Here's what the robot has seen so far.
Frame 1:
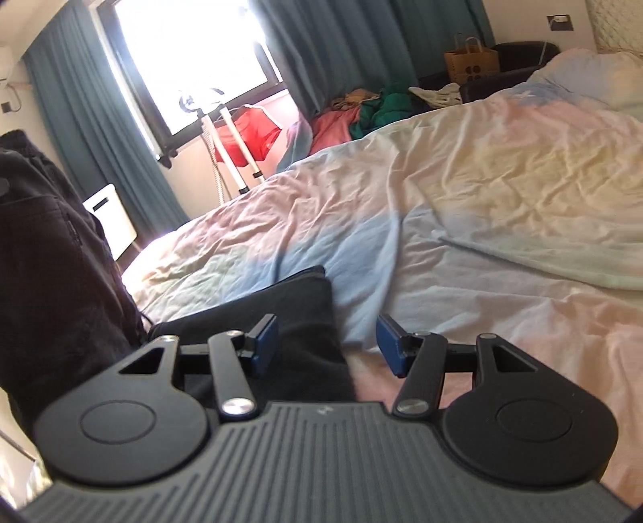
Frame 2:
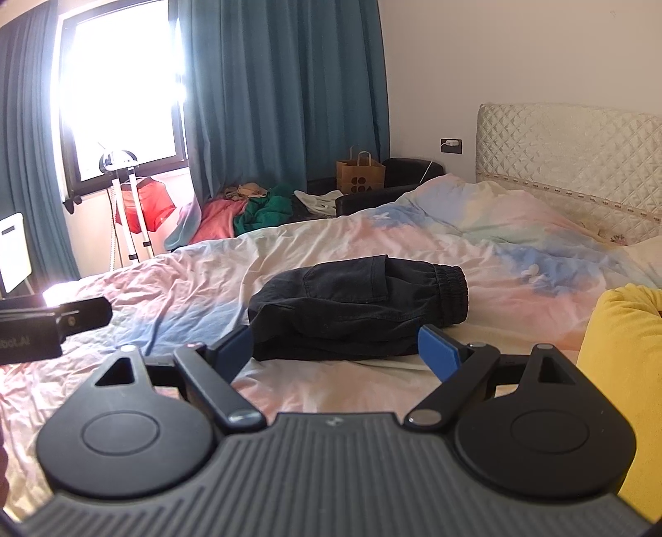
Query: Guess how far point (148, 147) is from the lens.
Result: 176.5cm
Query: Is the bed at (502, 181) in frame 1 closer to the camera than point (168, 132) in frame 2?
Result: yes
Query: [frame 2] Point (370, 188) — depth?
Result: 198.6cm
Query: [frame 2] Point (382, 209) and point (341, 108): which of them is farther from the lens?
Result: point (341, 108)
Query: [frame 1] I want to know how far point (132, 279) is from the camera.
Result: 67.7cm
